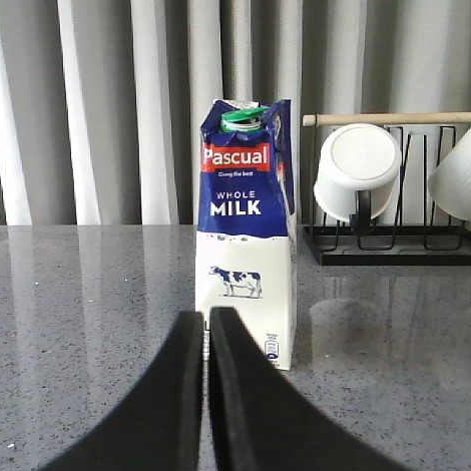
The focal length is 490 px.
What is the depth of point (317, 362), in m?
0.390
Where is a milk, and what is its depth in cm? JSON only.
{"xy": [249, 231], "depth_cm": 35.0}
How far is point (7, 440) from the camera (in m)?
0.309
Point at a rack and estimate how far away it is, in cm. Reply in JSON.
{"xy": [411, 241], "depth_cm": 67.5}
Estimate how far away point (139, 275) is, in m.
0.580
